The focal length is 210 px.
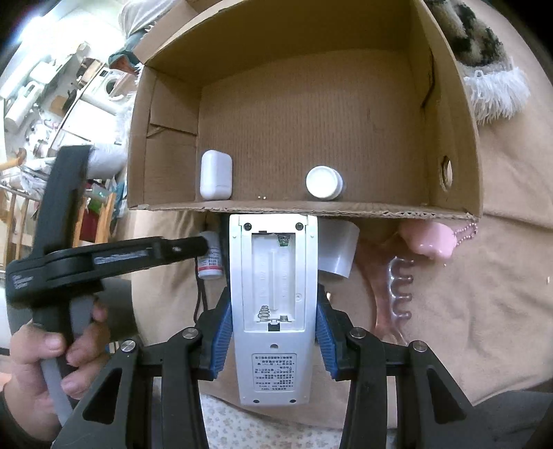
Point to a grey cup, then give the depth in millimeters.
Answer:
(337, 249), 152 millimeters

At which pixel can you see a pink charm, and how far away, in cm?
(430, 238), 12.5 cm

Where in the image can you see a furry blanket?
(484,69)

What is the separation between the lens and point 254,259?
0.357 feet

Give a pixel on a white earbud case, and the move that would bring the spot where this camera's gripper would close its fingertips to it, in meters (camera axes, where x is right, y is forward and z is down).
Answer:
[215, 174], offset (-0.063, 0.079, -0.104)

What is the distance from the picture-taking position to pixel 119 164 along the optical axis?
1490 millimetres

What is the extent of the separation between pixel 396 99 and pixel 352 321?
206 millimetres

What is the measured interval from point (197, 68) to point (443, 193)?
28.9cm

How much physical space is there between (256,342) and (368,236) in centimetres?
12.1

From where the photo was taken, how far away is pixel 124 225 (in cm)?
127.0

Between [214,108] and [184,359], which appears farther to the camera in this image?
[214,108]

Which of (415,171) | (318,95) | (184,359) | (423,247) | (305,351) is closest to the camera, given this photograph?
(184,359)

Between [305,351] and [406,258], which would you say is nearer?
[305,351]

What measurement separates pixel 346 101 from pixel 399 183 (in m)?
0.093

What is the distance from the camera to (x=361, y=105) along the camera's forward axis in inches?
6.33

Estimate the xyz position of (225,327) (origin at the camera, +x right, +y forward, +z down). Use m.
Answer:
(-0.023, 0.091, 0.041)

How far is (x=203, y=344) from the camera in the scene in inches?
2.83

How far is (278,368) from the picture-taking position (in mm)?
101

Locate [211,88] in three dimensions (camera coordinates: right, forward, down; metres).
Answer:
(-0.089, 0.231, -0.209)

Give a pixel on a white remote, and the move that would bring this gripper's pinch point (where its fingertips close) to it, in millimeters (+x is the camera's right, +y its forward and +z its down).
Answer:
(273, 276), offset (-2, -20, -17)

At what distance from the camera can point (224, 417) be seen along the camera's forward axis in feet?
0.682

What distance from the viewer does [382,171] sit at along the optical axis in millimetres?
164

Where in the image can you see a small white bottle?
(324, 182)
